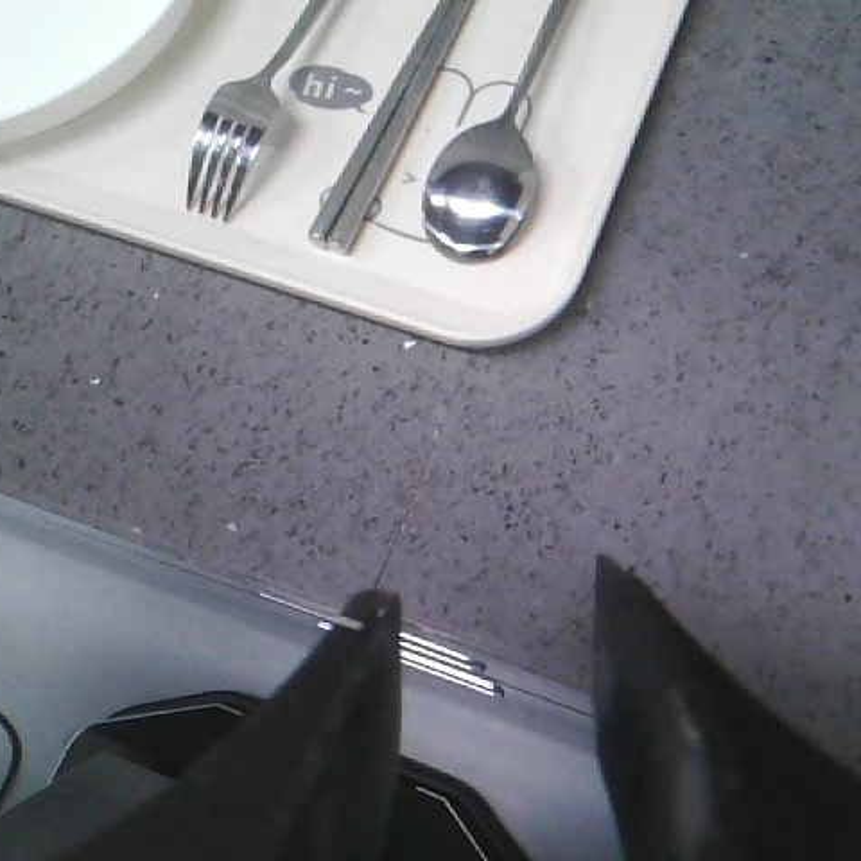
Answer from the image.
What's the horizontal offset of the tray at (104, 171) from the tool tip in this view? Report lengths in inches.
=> Left: 5.5 inches
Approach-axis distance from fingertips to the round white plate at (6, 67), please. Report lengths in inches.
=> 10.0 inches
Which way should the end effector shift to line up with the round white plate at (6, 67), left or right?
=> Left
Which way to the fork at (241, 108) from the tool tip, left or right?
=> Left
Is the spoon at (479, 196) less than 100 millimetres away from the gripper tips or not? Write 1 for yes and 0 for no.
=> 0
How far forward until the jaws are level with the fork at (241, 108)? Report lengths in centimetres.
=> 22.1 centimetres
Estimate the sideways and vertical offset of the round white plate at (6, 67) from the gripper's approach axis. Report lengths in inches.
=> Left: 7.2 inches; up: 2.9 inches
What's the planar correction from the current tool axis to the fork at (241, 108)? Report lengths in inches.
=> Left: 3.4 inches; up: 2.4 inches
